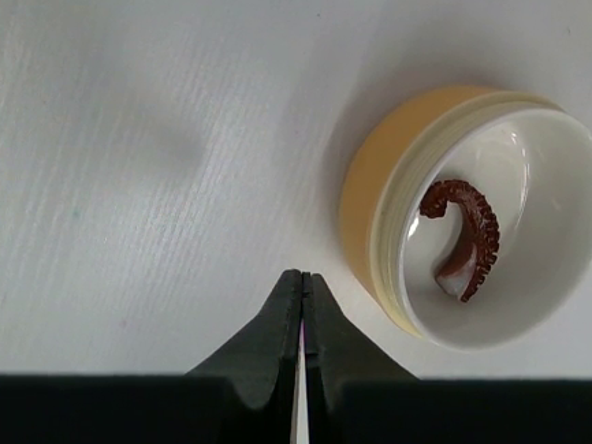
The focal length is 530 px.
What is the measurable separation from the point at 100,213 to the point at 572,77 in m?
0.238

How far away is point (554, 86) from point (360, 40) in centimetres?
11.4

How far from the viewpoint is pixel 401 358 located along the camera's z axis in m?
0.296

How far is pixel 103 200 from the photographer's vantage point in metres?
0.210

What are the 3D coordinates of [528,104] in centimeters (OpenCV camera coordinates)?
(9.1, -4.6, 20.6)

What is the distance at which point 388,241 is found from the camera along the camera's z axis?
8.05 inches

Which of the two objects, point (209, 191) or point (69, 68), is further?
point (209, 191)

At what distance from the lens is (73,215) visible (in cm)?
20.9

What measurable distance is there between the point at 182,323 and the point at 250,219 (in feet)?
0.185

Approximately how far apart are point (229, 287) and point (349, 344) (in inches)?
6.15

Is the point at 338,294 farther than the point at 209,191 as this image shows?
Yes

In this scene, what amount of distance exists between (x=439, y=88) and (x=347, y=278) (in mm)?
100

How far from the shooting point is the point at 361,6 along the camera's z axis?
21.8 centimetres

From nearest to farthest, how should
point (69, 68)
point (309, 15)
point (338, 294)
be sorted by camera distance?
point (69, 68) < point (309, 15) < point (338, 294)

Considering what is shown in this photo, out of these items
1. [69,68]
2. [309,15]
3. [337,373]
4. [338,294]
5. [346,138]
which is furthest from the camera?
[338,294]

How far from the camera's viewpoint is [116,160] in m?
0.207

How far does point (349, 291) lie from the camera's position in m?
0.267

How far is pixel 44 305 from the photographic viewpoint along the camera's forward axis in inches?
8.54

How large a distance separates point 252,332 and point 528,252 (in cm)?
20.6

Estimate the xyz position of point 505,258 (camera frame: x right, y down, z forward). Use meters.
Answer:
(0.107, 0.019, 0.269)

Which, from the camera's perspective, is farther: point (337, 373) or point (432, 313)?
point (432, 313)

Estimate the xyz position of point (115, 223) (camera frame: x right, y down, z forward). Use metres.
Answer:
(-0.072, 0.001, 0.215)

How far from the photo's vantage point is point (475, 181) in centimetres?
26.3
